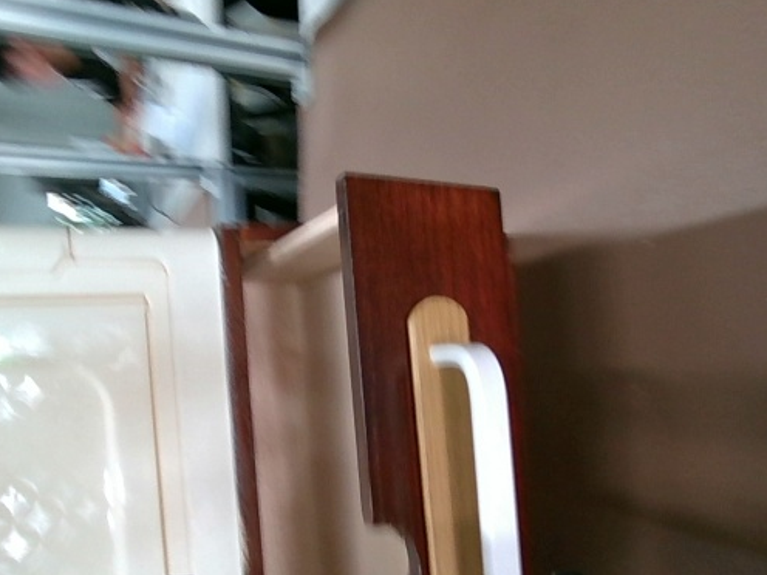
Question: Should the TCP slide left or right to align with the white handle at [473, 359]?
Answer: right

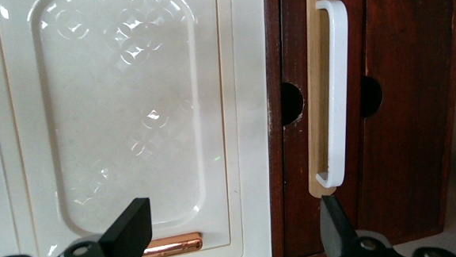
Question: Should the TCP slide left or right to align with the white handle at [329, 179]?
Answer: right

